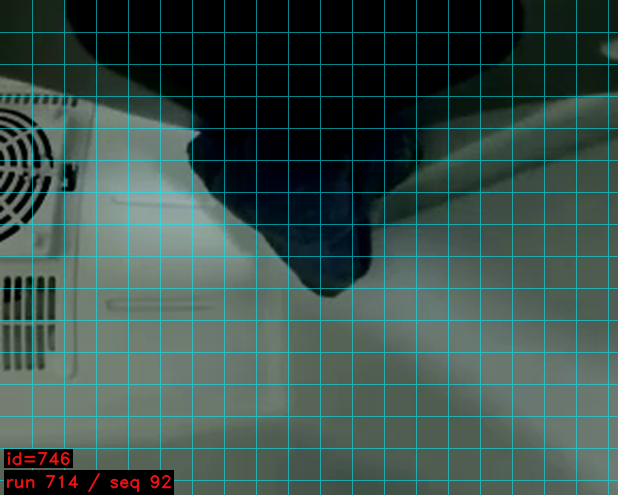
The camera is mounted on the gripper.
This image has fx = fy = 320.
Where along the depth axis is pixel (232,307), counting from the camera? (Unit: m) Approximately 0.177 m
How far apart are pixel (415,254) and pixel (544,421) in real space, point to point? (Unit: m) Approximately 0.067 m
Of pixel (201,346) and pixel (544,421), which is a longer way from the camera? Pixel (201,346)
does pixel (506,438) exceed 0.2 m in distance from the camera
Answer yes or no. No
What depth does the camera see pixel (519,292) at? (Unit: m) Approximately 0.079 m
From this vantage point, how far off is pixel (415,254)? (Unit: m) Approximately 0.113 m
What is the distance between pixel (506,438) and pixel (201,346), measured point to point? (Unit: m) Approximately 0.145 m
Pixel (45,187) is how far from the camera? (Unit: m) Approximately 0.136 m
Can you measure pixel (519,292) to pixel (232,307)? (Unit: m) Approximately 0.142 m
